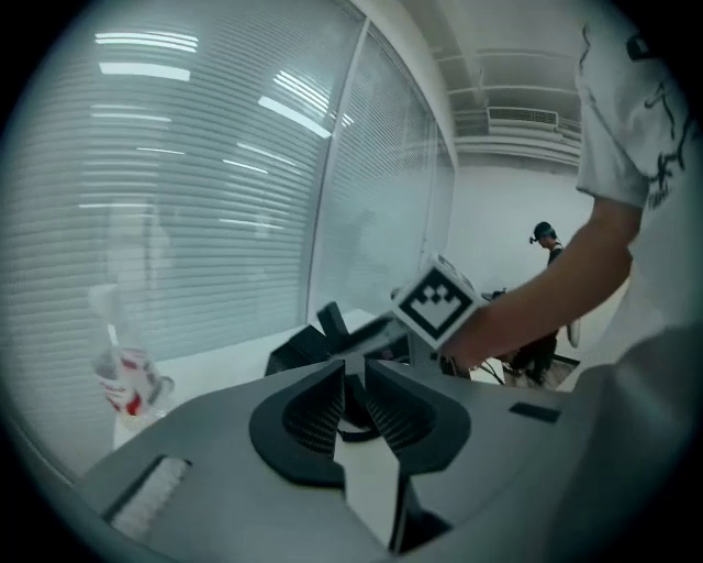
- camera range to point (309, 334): 32.8 centimetres.
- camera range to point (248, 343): 42.1 centimetres.
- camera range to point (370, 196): 66.5 centimetres.
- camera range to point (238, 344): 40.2 centimetres.
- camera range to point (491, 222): 173.0 centimetres.
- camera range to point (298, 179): 42.6 centimetres.
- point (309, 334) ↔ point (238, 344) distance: 25.5 centimetres.
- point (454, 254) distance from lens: 200.3 centimetres.
